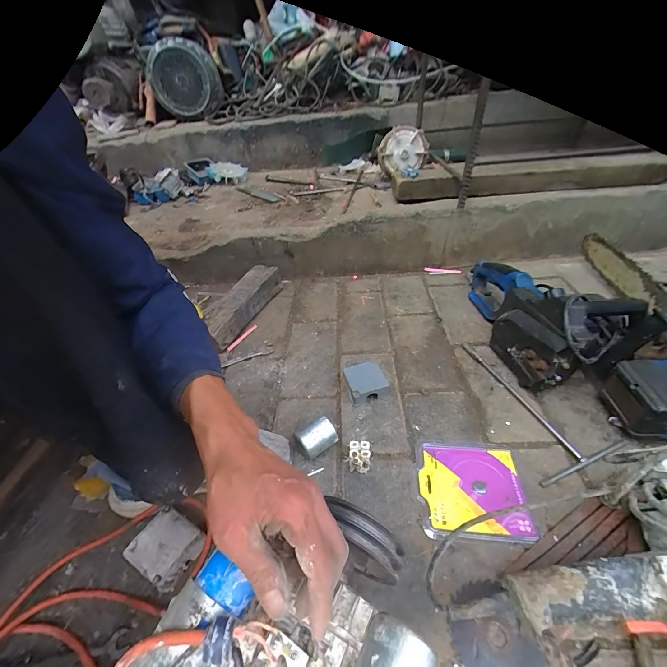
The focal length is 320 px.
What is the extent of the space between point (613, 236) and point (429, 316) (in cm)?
58.5

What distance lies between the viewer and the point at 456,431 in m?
0.576

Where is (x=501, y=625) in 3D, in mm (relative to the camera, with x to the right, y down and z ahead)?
(197, 342, 381)

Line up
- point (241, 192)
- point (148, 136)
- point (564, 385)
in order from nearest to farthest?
point (564, 385), point (241, 192), point (148, 136)

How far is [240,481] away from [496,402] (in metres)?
0.524

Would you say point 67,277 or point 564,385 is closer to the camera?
point 67,277

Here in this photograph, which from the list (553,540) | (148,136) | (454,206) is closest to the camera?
(553,540)

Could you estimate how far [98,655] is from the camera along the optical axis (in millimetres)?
377

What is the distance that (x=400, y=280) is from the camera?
97.4cm

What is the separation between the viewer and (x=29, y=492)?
540mm

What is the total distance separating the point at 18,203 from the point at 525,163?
3.270 ft

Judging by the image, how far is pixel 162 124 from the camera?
1410 millimetres

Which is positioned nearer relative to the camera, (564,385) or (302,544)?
(302,544)

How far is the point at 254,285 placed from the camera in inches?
35.18

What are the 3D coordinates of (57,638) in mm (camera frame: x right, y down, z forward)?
(-333, 368, 392)

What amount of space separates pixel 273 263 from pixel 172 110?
0.997m

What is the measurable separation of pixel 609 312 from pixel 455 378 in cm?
27.4

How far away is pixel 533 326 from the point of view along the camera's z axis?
0.579 m

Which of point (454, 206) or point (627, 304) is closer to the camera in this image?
point (627, 304)

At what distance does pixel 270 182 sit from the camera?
126.5 cm

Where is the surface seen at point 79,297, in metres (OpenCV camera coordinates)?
(-0.199, -0.029, 0.255)

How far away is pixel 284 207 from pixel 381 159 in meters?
0.405

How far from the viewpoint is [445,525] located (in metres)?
0.460
